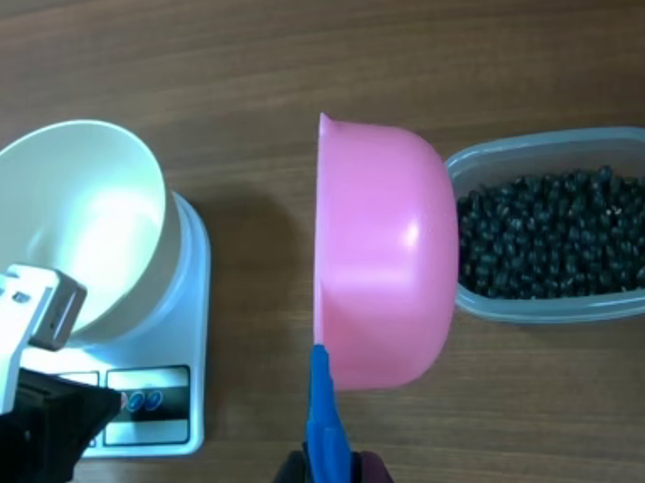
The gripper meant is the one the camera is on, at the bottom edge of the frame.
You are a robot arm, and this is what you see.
Side offset from my fingertips to the bowl at [64, 206] (centimeters)?
21.6 centimeters to the left.
how much further does the gripper need to advance to be level with the bowl at [64, 206]
Report lengths in centimeters.
34.2 centimeters.
Do I correct left or right to get aligned with the pink scoop?
Right.
I want to point straight at the pink scoop. In my camera view, up or down?
Up.
find the forward offset of the pink scoop from the fingertips along the approach axis
Report lengths in centimeters.
3.3 centimeters.
